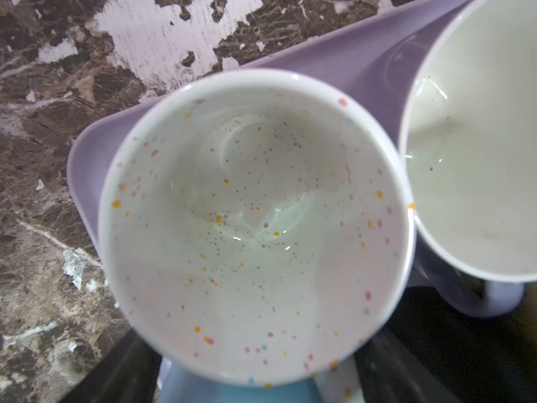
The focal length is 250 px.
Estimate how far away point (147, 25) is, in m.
0.15
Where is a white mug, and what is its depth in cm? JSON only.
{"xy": [256, 225], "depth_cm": 14.9}
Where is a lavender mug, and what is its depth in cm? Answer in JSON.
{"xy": [513, 128], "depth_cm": 11.6}
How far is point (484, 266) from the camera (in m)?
0.08
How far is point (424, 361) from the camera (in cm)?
10.3
